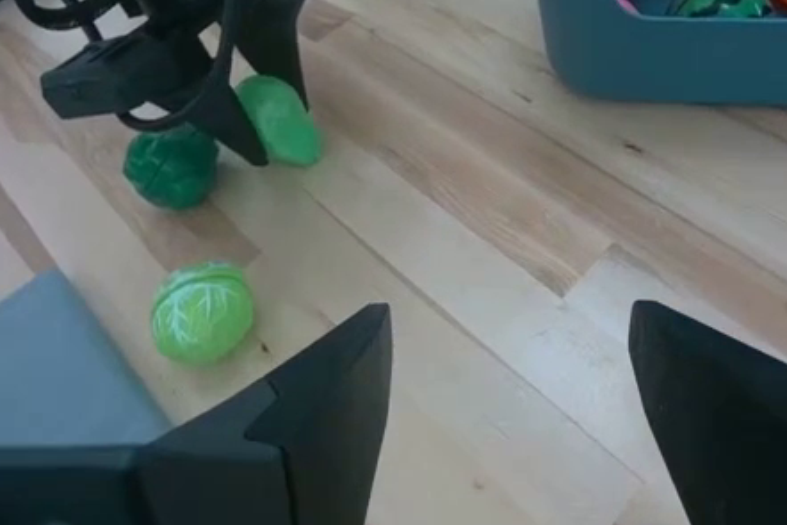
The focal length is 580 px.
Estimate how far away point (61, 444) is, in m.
0.27
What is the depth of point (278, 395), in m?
0.07
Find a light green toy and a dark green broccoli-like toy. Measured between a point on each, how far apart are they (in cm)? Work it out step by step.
Light green toy: at (203, 301), depth ≈ 27.2 cm
Dark green broccoli-like toy: at (173, 157), depth ≈ 32.8 cm
Difference in the image plane ≈ 8.6 cm
Depth difference = 32.8 − 27.2 = 5.6 cm
Total distance = √(difference in the image plane² + depth difference²) = √(8.6² + 5.6²) = 10.3 cm
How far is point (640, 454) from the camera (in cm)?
25.1
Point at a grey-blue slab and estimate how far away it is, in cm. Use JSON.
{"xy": [25, 381], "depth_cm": 28.9}
